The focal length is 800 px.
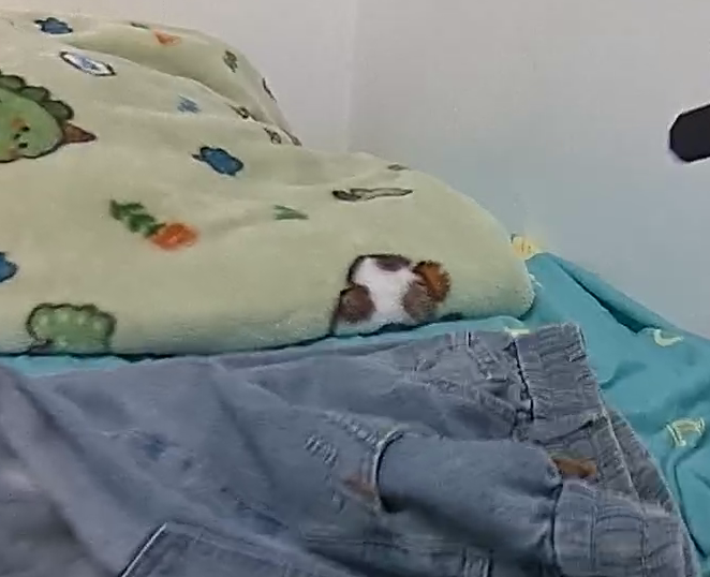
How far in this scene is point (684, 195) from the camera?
75.0cm

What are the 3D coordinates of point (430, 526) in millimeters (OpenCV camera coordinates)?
(30, 96, 312)

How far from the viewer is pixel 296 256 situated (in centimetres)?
66.4

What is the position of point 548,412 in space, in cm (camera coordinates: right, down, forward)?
(11.2, 7.1, 45.1)

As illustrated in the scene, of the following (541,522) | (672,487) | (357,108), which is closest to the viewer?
(541,522)

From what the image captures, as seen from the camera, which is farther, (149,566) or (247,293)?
(247,293)

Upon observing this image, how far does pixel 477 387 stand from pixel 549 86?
1.934ft

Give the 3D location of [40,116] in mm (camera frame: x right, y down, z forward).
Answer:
(-310, -179, 736)

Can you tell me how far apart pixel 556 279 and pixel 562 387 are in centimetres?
40.1

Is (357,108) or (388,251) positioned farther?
(357,108)

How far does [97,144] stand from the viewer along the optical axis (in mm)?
738

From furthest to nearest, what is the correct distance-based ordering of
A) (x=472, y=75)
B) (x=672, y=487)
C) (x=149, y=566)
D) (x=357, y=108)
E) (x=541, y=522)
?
(x=357, y=108), (x=472, y=75), (x=672, y=487), (x=149, y=566), (x=541, y=522)

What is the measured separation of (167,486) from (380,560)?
0.332 feet

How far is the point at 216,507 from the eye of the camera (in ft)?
1.160

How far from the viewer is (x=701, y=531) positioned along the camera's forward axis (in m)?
0.402

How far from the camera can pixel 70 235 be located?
0.651m

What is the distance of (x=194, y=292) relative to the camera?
2.073ft

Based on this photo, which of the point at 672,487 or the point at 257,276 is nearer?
the point at 672,487

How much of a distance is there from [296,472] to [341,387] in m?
0.143

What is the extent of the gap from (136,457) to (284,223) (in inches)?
14.71

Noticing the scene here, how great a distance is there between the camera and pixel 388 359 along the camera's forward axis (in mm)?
547

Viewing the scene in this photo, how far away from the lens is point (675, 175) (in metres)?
0.761

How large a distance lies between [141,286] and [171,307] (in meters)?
0.034
